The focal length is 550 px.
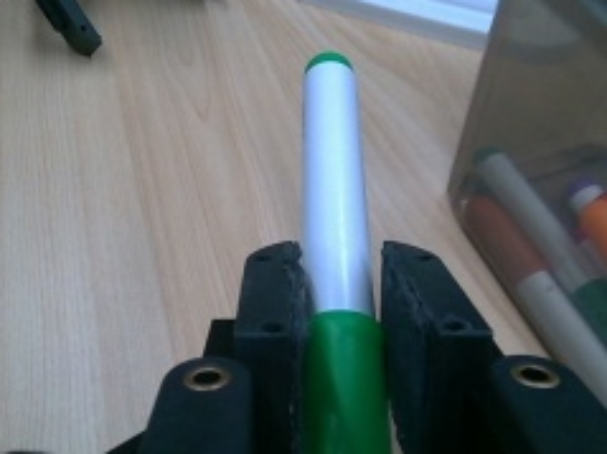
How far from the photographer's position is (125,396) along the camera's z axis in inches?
7.99

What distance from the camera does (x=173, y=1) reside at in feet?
1.22

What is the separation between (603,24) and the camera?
14.9 centimetres

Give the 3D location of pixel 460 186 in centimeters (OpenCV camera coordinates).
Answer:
(7.3, -1.9, 25.9)

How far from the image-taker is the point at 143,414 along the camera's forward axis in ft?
0.66

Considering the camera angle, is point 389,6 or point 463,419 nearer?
point 463,419

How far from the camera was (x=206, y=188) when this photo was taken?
0.27 metres

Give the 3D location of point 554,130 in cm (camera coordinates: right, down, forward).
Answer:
(8.6, -3.3, 19.1)

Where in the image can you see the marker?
(336, 259)

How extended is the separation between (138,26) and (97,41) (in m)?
0.05

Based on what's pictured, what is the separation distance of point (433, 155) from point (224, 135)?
4.41 inches

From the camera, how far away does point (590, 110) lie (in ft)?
0.57

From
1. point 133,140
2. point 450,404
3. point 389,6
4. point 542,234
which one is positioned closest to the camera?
point 450,404

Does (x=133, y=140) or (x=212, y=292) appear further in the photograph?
(x=133, y=140)

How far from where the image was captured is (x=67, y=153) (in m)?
0.28

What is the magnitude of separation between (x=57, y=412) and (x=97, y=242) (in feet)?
0.26

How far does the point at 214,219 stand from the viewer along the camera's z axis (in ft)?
0.85

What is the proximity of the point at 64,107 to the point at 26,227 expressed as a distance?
0.271 ft
